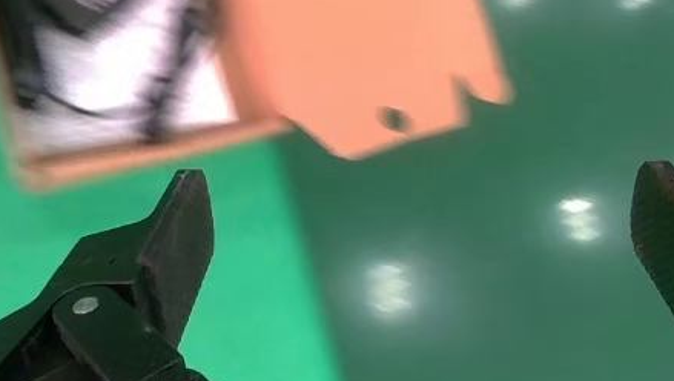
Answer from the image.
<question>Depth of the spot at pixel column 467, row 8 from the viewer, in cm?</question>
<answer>I'd estimate 65.9 cm.</answer>
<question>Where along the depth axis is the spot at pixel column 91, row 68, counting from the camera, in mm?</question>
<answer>476 mm.</answer>
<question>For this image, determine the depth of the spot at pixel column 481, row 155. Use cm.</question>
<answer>I'd say 68.2 cm.</answer>
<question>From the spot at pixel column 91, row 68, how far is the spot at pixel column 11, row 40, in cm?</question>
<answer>I get 5.2 cm.</answer>
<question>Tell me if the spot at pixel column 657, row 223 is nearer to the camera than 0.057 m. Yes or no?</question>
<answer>no</answer>
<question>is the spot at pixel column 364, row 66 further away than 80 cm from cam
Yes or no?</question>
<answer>no</answer>
